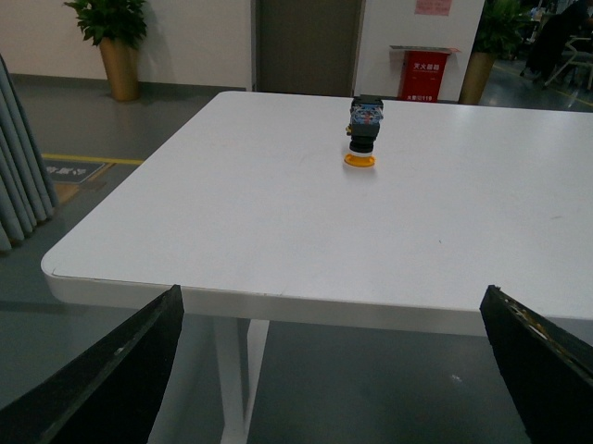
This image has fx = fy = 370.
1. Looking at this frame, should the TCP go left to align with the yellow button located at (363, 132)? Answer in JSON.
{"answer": false}
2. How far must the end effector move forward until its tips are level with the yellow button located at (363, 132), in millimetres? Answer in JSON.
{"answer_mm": 368}
